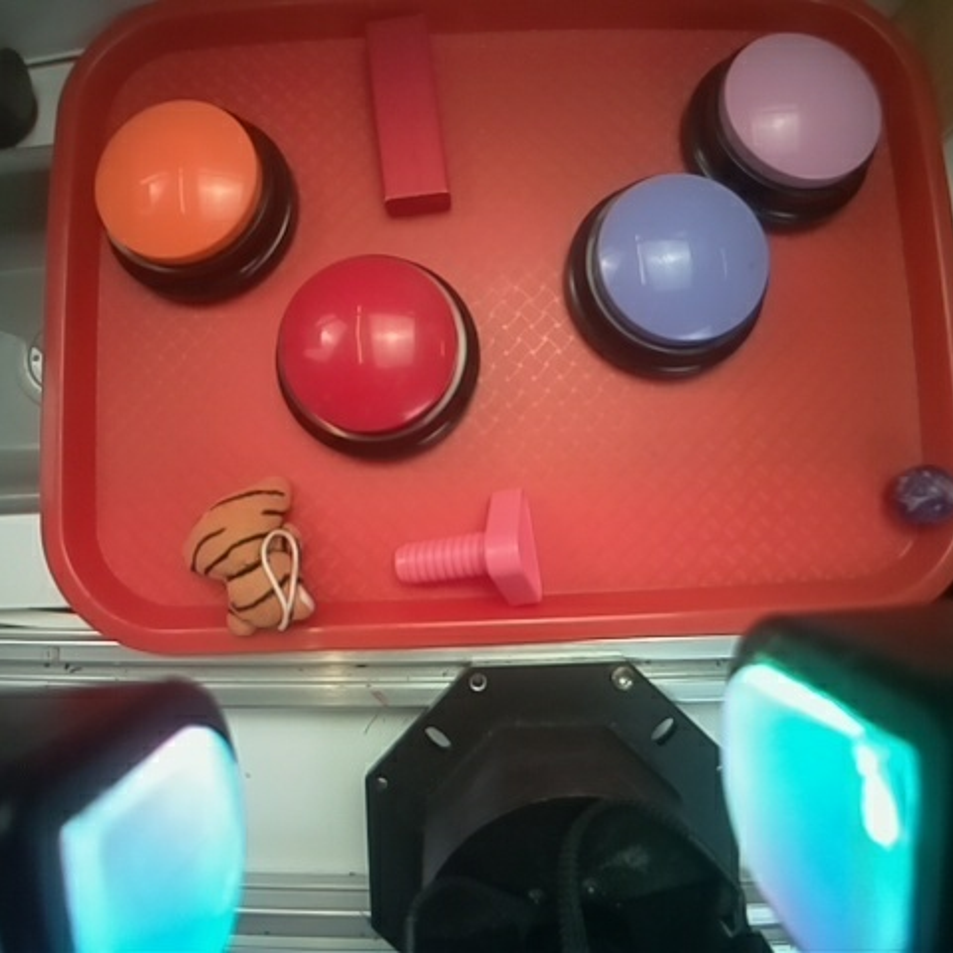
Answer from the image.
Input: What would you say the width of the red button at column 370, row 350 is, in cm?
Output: Something like 8.3cm.
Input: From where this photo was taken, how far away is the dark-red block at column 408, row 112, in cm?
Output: 29.4cm, roughly.
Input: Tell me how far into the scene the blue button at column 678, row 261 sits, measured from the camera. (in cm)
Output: 26.5cm, roughly.
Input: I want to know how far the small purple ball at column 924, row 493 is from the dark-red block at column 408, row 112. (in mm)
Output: Close to 290mm.
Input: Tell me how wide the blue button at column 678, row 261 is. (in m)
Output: roughly 0.078m
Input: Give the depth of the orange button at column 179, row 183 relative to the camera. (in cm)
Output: Close to 27.0cm.
